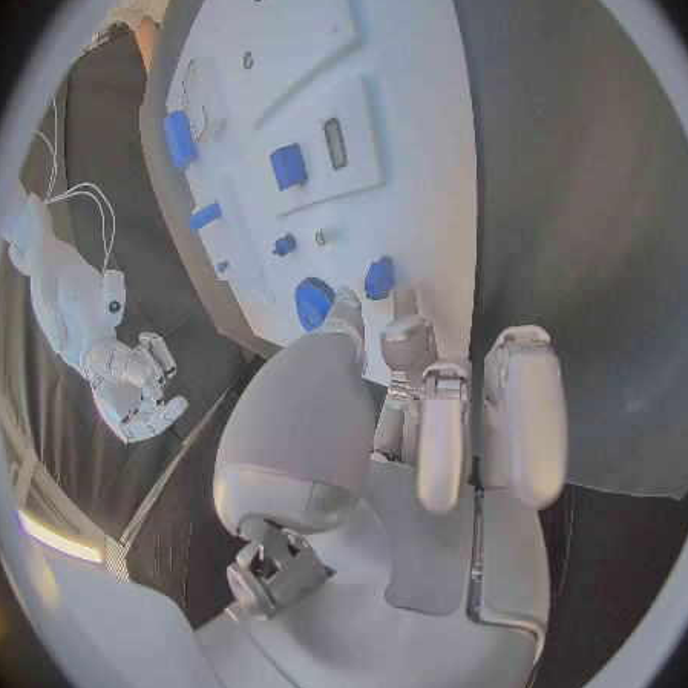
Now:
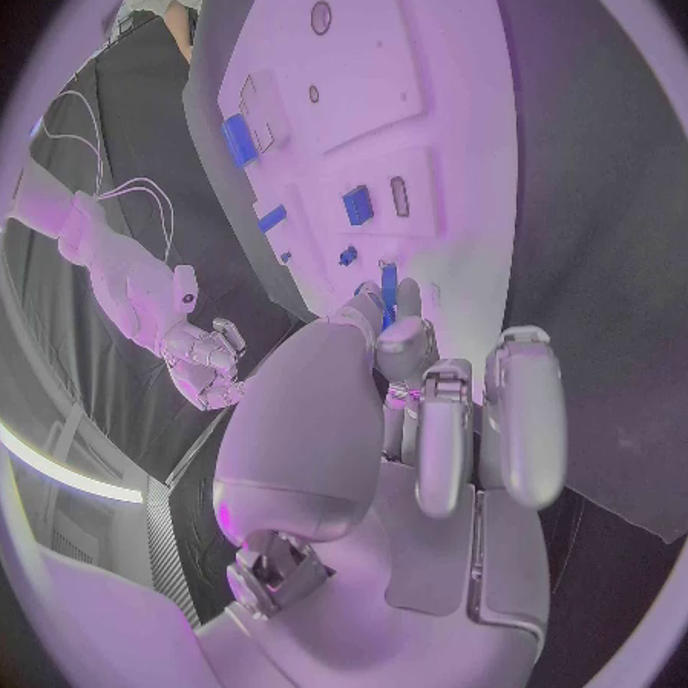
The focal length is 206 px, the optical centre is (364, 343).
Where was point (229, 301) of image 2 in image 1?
[178, 337]
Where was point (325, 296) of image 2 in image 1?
[267, 310]
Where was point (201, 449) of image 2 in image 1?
[154, 505]
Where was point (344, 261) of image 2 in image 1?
[278, 250]
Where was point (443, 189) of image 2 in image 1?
[385, 122]
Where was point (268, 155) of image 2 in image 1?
[206, 149]
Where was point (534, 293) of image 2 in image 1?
[509, 234]
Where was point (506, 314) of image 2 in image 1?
[477, 273]
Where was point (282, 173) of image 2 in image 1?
[218, 166]
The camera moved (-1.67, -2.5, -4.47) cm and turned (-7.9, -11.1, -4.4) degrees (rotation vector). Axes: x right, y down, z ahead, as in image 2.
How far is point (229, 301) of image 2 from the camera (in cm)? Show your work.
Same point in image 1: (178, 337)
Lens distortion: too large to triangulate
Depth ≈ 101.5 cm
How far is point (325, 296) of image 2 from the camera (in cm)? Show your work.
Same point in image 1: (267, 310)
Lens distortion: too large to triangulate
Depth ≈ 35.0 cm
